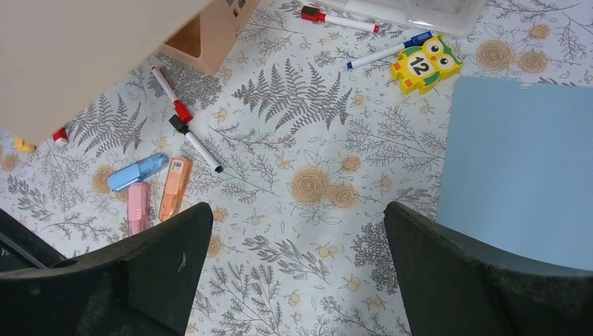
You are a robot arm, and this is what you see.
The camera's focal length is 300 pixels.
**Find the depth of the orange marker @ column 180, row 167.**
about 15.1in

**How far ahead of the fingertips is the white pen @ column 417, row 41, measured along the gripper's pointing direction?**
about 10.6in

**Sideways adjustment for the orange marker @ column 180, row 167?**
6.0in left

